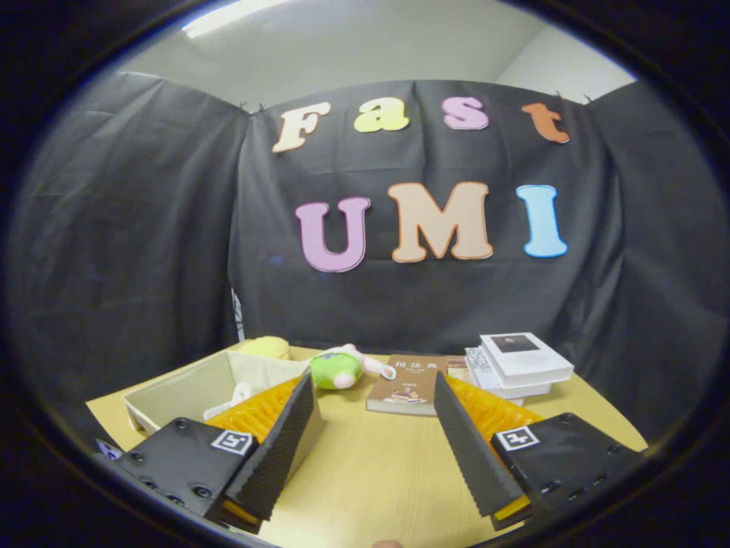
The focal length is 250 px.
nearest pick (the brown book, the spot at (x=292, y=135)): brown book
range to the spot at (x=421, y=301) (millimeters): 884
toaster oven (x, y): can't see any toaster oven
distant one of the spot at (x=273, y=195), the spot at (x=211, y=403): spot at (x=273, y=195)
